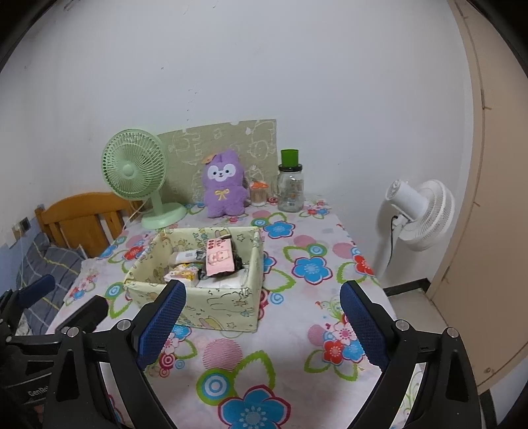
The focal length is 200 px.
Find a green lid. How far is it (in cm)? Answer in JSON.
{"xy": [288, 155], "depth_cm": 54.0}
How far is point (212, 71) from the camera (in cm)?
51.6
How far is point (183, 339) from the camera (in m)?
0.26
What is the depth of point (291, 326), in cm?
27.7
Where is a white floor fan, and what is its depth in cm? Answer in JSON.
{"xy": [426, 209], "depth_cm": 54.1}
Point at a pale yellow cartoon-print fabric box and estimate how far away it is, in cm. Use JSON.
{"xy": [222, 309], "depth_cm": 24.0}
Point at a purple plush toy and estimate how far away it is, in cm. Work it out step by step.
Location: (224, 197)
Opposite edges: (203, 184), (242, 182)
Apparent span = sqrt((242 - 203)^2 + (184 - 182)^2) = 39 px
Actual span: about 12.3 cm
Depth = focal length * actual span / apparent span = 200 * 12.3 / 39 = 63.1 cm
